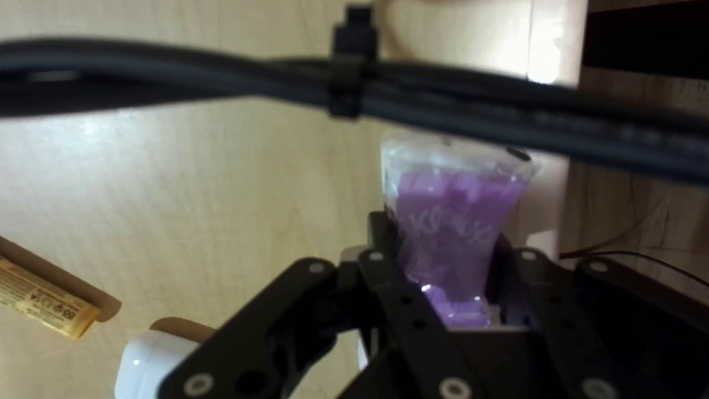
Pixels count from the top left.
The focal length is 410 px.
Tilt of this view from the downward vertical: 21 deg
